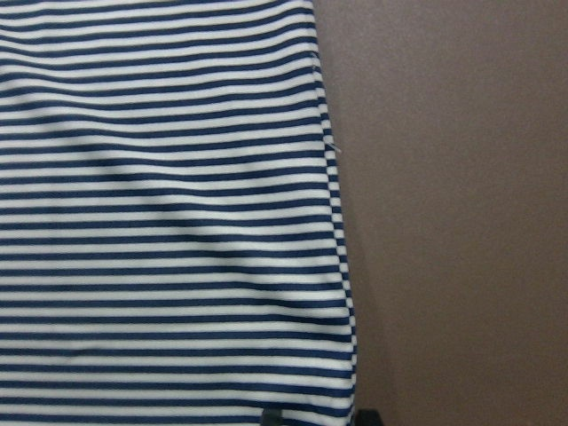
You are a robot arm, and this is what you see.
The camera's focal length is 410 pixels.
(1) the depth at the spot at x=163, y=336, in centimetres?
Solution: 16.0
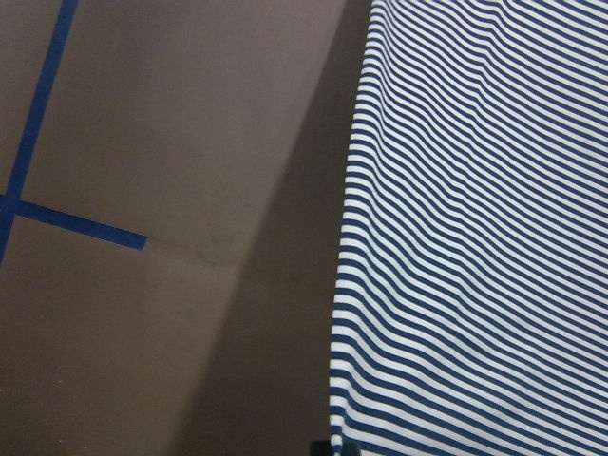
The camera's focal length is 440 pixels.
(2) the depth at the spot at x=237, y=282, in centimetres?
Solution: 28.9
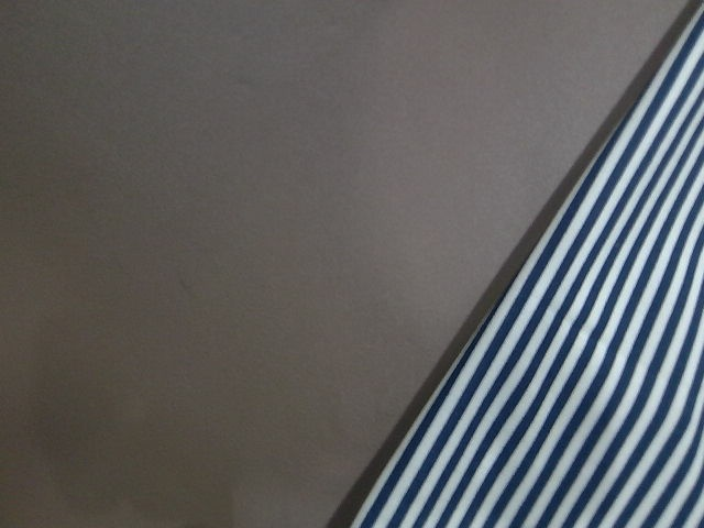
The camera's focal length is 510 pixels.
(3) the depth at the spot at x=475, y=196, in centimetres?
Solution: 16.3
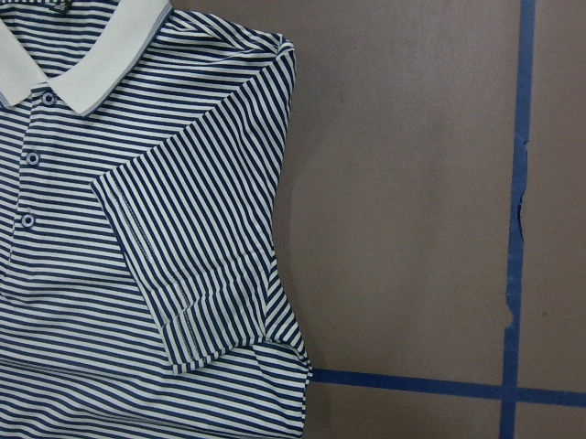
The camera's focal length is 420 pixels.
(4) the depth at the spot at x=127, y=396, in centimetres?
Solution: 31.5
